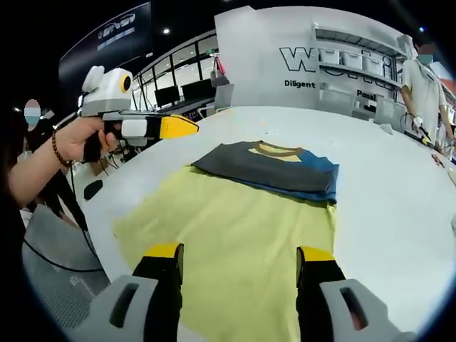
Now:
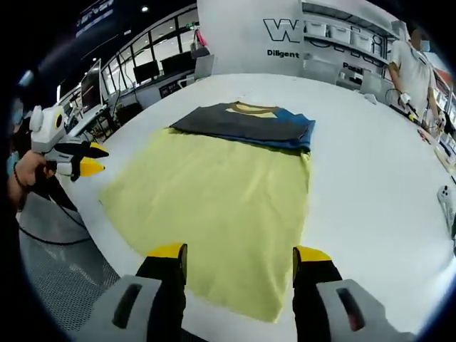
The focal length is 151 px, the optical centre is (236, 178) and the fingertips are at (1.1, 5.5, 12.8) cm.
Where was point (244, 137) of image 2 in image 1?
[269, 186]
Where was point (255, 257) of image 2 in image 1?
[276, 313]
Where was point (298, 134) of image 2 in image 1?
[325, 184]
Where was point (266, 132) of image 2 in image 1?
[292, 181]
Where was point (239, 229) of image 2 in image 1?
[262, 287]
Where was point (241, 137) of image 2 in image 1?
[266, 186]
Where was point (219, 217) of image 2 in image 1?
[240, 273]
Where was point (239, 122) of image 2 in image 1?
[263, 167]
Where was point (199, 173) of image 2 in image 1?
[222, 223]
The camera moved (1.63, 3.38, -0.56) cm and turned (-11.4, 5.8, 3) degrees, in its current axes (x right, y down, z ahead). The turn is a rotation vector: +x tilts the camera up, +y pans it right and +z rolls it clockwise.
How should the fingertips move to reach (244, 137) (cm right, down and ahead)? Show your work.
In image 1: (269, 186)
Lens distortion: small
With the camera's turn undone = (269, 186) rotated by (11.4, -5.8, -3) degrees = (253, 155)
Disparity in y = 155 - 137 = 18 px
Pixels from centre = 155 - 178 = -23 px
Depth = (focal length * move down - pixels from centre * move ahead) / disparity = (151 * 3.38 - (-23) * (-0.56)) / 18 = (510.38 - 12.88) / 18 = 497.5 / 18 = 27.6 cm
Right of the camera ≈ 1.5 cm
Down from the camera ≈ -7.7 cm
Offset = (right, down, depth) - fingertips = (1.5, -7.7, 27.6) - (1.1, 5.5, 12.8) = (0.4, -13.2, 14.8) cm
Is that point where the fingertips would close? no
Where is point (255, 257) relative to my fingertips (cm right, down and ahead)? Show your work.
In image 1: (276, 313)
Lens distortion: too large to triangulate
Depth ≈ 13.8 cm
Right of the camera ≈ 1.9 cm
Down from the camera ≈ 8.0 cm
Offset = (right, down, depth) - fingertips = (1.9, 8.0, 13.8) - (1.1, 5.5, 12.8) = (0.8, 2.5, 1.0) cm
Is that point where the fingertips would close? no
